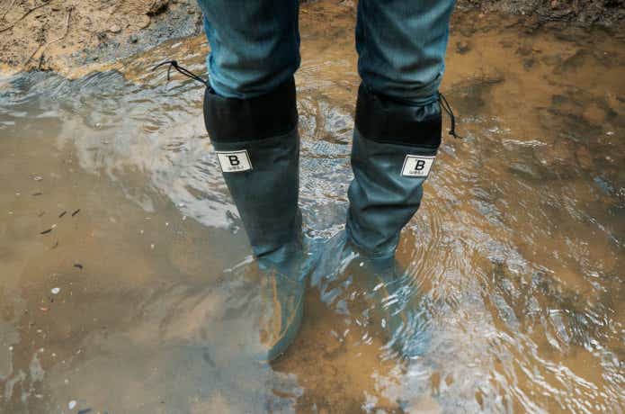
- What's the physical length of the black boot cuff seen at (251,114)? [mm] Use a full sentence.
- The real-world length of the black boot cuff seen at (251,114) comes to approximately 146 mm.
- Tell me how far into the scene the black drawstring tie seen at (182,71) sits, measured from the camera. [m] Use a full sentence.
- The estimated depth of the black drawstring tie seen at (182,71) from the camera is 1.063 m.
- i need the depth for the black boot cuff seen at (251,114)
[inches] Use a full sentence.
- The black boot cuff seen at (251,114) appears at a camera distance of 37.0 in.
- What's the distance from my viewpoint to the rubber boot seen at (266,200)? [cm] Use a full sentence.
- From where the picture was taken, the rubber boot seen at (266,200) is about 104.5 cm away.
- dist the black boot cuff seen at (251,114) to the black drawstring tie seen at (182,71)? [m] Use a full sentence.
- Going straight from the black boot cuff seen at (251,114) to the black drawstring tie seen at (182,71) covers 0.203 m.
